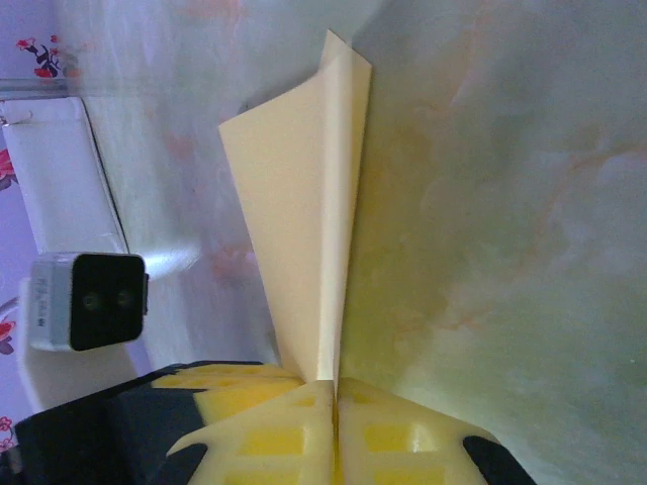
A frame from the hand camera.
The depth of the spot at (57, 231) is 0.467 m.
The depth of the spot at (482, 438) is 0.063 m.
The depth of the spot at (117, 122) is 0.360 m.
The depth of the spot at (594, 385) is 0.068 m.
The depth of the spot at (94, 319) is 0.171 m.
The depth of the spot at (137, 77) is 0.264 m.
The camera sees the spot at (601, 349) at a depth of 0.066 m.
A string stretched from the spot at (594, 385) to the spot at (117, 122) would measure 0.401 m.
